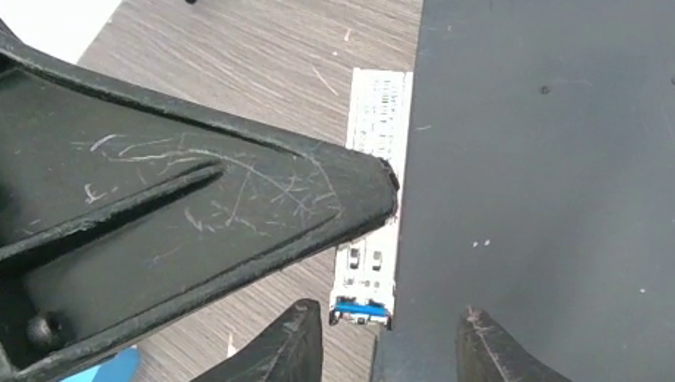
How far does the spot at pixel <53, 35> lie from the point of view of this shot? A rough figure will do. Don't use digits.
sixty-three centimetres

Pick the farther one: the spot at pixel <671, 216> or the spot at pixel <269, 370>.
the spot at pixel <671, 216>

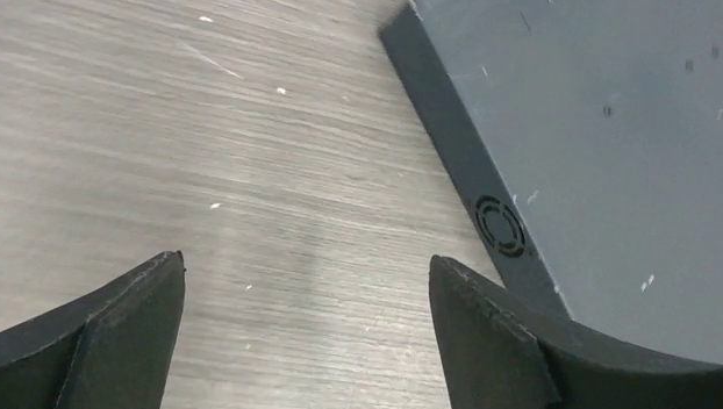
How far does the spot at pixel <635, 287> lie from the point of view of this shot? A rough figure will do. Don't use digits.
twenty-eight centimetres

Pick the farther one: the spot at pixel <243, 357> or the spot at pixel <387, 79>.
the spot at pixel <387, 79>

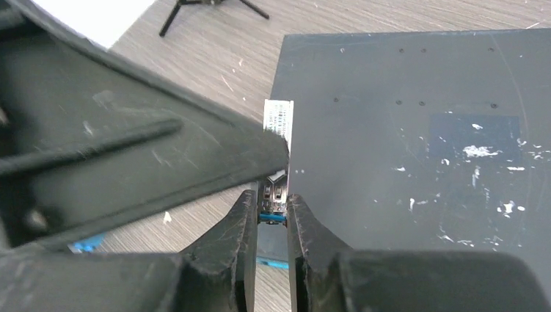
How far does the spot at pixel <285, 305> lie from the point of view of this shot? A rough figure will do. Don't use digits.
thirty-three centimetres

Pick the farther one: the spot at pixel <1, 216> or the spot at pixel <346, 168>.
the spot at pixel <346, 168>

